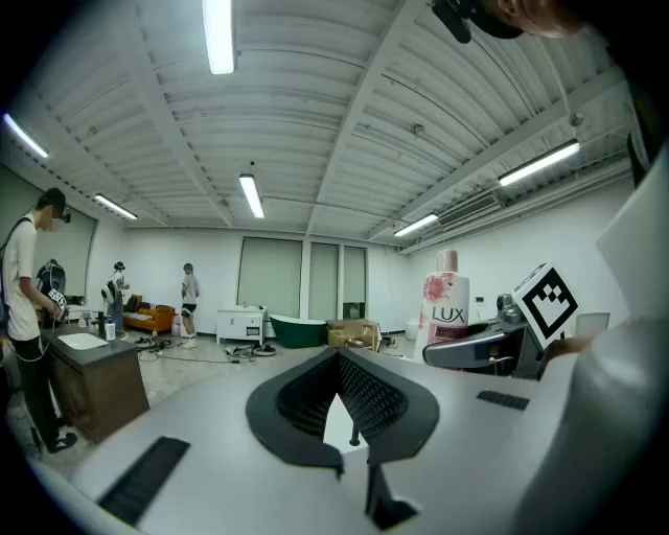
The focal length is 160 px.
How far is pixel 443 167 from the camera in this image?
1.764 m

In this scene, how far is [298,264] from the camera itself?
13.384ft

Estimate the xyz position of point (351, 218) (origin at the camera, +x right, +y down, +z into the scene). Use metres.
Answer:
(0.388, -1.167, 3.590)

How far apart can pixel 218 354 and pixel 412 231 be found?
16.823ft

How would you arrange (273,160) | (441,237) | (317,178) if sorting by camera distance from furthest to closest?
(441,237) > (317,178) > (273,160)

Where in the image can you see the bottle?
[446, 307]

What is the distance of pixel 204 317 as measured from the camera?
10.128 feet

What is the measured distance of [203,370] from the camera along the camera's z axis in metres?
1.634

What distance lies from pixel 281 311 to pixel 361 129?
389.8 cm

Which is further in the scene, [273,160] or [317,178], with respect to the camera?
[317,178]

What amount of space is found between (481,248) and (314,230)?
394.8 cm

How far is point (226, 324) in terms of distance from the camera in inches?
111.26

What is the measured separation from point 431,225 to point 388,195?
5.479 feet

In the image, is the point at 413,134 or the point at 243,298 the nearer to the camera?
the point at 413,134

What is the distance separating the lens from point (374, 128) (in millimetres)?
1349

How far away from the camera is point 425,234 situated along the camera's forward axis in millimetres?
3966

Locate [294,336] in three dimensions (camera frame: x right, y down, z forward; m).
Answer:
(-0.851, 1.425, 3.089)

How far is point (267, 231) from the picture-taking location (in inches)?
153.57
